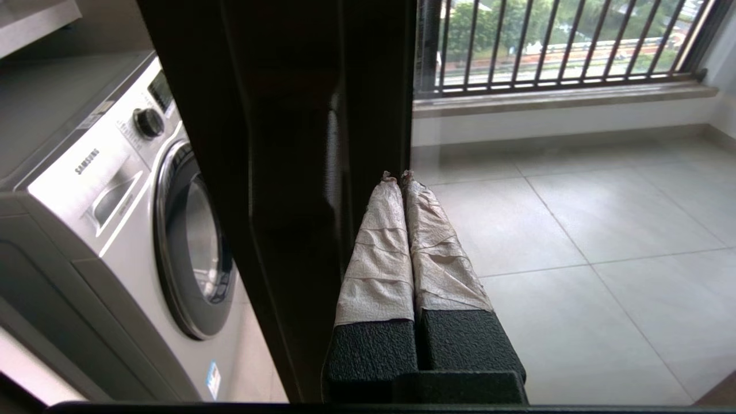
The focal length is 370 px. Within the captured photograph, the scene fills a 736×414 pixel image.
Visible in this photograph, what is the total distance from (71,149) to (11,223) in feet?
0.424

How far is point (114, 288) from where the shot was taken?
0.607m

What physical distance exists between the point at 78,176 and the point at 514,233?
152.2 centimetres

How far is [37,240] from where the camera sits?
0.521m

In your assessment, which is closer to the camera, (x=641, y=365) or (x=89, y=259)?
(x=89, y=259)

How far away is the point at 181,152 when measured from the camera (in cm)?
85.4

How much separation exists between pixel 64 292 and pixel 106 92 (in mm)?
390

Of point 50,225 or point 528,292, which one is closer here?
point 50,225

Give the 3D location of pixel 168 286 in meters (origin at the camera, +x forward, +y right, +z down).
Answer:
(0.736, -0.398, 0.146)

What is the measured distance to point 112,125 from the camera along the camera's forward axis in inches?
25.79

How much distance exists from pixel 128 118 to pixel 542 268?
1.457 m

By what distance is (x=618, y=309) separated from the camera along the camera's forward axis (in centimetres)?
136.2

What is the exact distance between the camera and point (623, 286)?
56.27 inches

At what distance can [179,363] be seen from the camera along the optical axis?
0.776 meters

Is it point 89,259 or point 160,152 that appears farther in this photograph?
point 160,152

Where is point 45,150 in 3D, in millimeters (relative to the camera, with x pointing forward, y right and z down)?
(551, -485, -92)

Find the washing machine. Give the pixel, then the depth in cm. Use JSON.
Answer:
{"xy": [108, 190], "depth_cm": 61.3}

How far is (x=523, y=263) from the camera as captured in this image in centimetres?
151.6
